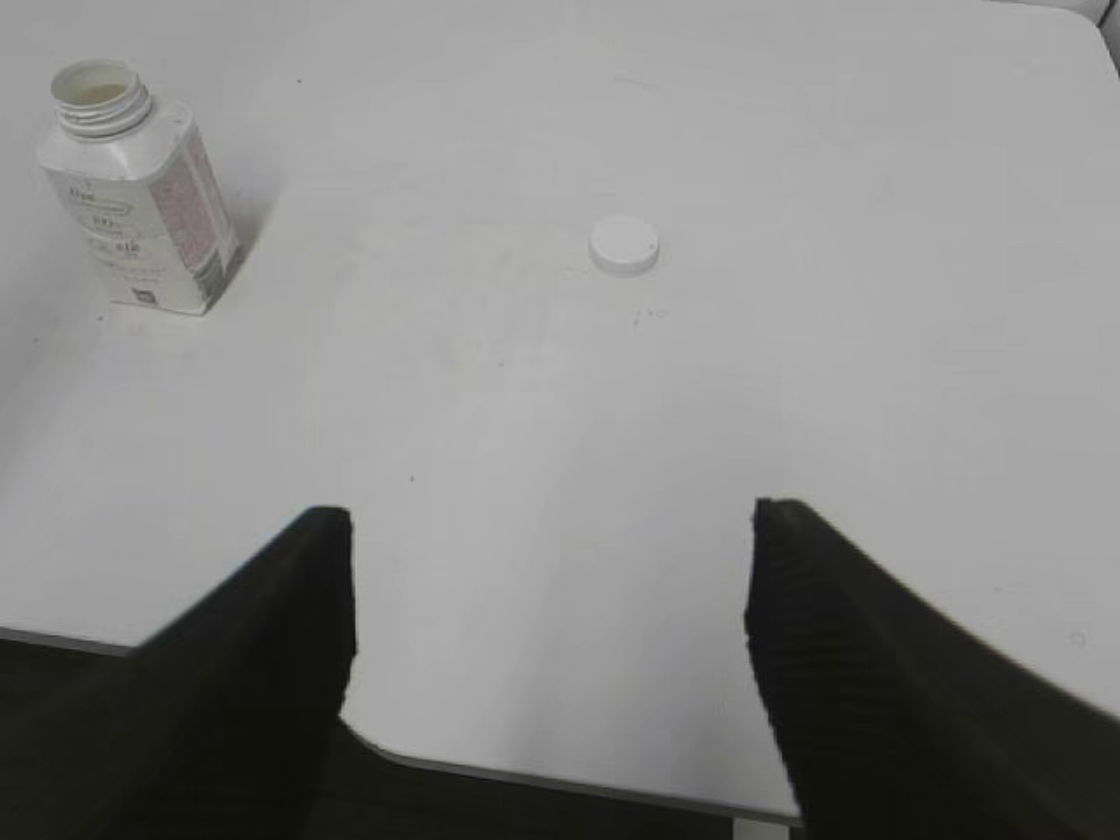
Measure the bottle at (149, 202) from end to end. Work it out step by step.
Physical size ≈ 12.7 cm
Edges: (76, 64), (205, 308)
Size in the image = sqrt((205 - 76)^2 + (308 - 64)^2) = 276 px
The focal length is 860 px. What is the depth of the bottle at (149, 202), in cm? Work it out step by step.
Distance = focal length * physical size / size in the image = 860 * 12.7 / 276 = 39.6 cm
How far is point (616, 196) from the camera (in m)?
0.515
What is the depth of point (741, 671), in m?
0.345
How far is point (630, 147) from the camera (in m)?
0.543
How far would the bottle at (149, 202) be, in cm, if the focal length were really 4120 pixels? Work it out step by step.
Distance = focal length * physical size / size in the image = 4120 * 12.7 / 276 = 189.6 cm
